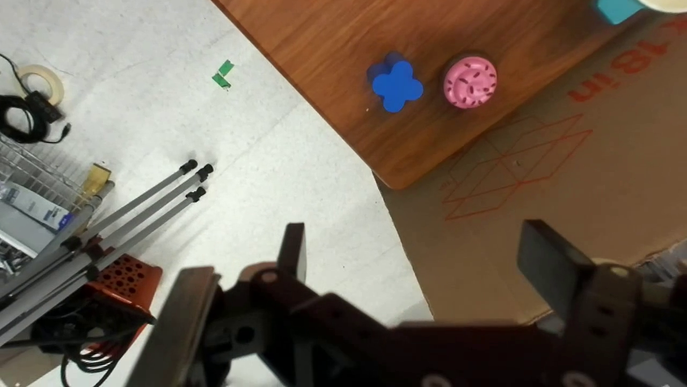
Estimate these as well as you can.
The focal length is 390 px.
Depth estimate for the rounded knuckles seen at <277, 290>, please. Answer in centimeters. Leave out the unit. 10.8
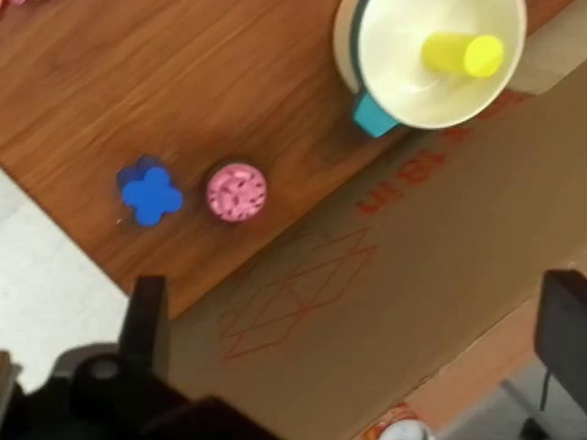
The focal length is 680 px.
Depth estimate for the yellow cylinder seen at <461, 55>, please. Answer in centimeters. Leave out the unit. 48.9
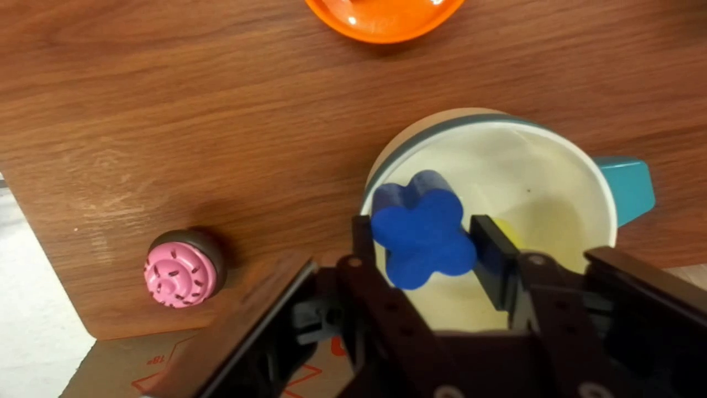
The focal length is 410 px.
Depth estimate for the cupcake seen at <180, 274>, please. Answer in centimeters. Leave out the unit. 23.4
